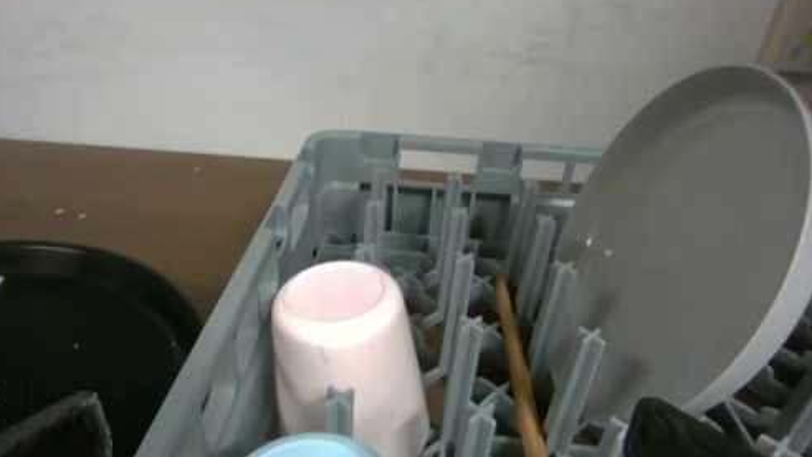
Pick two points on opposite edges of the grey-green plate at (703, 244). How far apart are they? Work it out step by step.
Real size ≈ 17.8 cm
Edges: (595, 416), (788, 85)
Size in pixels = √((788 - 595)² + (416 - 85)²) = 383 px
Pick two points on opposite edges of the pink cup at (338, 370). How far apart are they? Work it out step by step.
Real size ≈ 6.2 cm
Edges: (277, 381), (416, 358)
Size in pixels = √((416 - 277)² + (381 - 358)²) = 141 px
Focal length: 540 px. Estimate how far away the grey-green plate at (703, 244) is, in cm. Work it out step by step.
Depth = focal length · real size / size in pixels = 540 · 17.8 / 383 = 25.1 cm
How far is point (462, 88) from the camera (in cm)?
57.9
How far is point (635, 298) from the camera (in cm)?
29.1
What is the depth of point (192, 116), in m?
0.63
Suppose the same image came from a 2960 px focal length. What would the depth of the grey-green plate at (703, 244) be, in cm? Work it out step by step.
Depth = focal length · real size / size in pixels = 2960 · 17.8 / 383 = 137.6 cm
